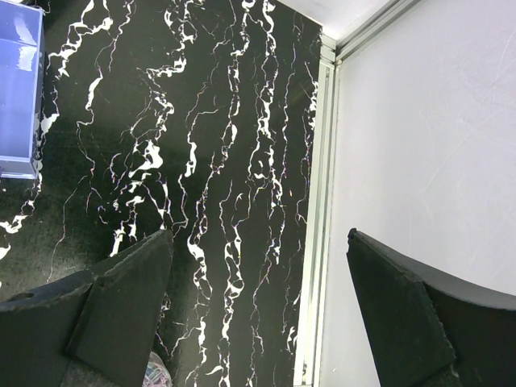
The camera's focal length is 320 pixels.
[INFO] the blue end bin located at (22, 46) forward separation from fingertips along the tool axis: 29.6cm
[INFO] lateral move to align with the blue end bin: Left 28.1cm
